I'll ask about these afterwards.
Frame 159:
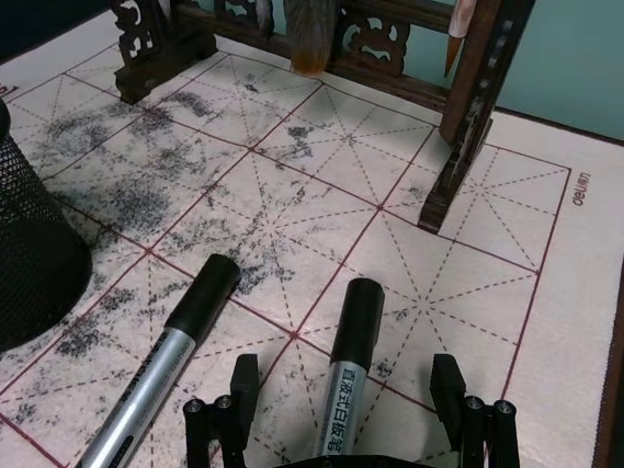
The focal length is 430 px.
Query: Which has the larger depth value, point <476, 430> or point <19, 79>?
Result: point <19, 79>
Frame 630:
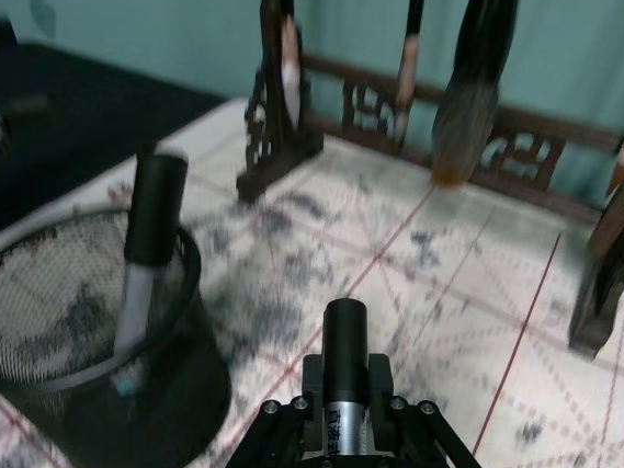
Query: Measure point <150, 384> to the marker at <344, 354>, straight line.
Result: ~72 millimeters
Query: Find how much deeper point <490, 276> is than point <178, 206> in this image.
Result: ~107 millimeters
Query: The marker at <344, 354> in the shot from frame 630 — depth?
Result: ~162 millimeters
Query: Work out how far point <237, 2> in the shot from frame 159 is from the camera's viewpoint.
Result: ~286 millimeters
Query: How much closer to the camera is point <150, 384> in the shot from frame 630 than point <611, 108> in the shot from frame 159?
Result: 147 millimeters
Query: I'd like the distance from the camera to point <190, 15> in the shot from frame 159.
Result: ~309 millimeters
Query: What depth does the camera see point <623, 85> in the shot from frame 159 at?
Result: ~294 millimeters
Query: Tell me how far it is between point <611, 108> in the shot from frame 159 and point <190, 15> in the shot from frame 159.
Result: ~314 millimeters
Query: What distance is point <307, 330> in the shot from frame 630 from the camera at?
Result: ~254 millimeters
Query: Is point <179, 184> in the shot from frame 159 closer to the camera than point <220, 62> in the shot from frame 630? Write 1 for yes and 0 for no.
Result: 1
